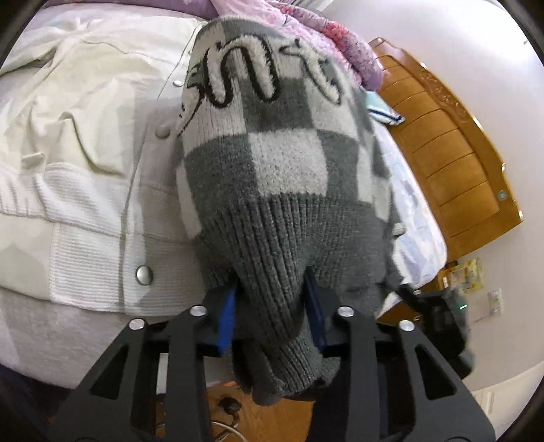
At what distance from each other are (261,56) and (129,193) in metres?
0.137

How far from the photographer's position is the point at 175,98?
19.2cm

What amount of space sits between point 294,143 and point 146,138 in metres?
0.138

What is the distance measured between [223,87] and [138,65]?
207 mm

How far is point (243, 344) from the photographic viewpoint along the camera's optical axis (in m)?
0.111

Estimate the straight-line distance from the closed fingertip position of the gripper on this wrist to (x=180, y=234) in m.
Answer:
0.078

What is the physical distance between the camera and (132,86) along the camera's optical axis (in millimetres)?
165

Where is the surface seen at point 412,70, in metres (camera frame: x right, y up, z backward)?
(1.017, 1.074, -0.953)

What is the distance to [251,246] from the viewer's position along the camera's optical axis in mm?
101

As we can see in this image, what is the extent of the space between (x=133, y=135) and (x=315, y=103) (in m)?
0.156

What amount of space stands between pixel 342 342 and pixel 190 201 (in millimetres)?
109

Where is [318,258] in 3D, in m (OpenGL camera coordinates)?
(0.027, -0.022, -0.116)

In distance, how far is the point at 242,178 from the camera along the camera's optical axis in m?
0.104

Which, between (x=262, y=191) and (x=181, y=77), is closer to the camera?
(x=262, y=191)

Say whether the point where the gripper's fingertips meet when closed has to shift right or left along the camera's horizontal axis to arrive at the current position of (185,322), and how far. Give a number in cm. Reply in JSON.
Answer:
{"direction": "left", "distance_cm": 3.3}

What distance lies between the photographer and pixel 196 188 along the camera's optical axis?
0.114 metres

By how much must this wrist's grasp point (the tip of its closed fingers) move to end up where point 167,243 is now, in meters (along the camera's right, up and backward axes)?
(-0.080, 0.017, -0.014)

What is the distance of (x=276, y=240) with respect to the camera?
0.102m

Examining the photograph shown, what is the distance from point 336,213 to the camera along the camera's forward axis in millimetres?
119

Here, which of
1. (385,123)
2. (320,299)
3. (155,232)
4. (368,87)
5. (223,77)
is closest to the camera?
(320,299)

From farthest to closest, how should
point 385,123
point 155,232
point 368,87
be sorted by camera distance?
point 385,123
point 368,87
point 155,232

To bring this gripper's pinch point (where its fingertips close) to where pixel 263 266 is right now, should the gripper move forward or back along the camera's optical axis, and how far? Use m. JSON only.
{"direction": "back", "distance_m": 0.029}

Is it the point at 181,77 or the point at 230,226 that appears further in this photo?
the point at 181,77

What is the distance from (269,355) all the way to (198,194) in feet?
0.337

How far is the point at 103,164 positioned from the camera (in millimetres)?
120

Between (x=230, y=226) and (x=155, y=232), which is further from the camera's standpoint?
(x=155, y=232)

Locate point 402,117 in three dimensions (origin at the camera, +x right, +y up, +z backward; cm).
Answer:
(81.1, 63.6, -100.2)
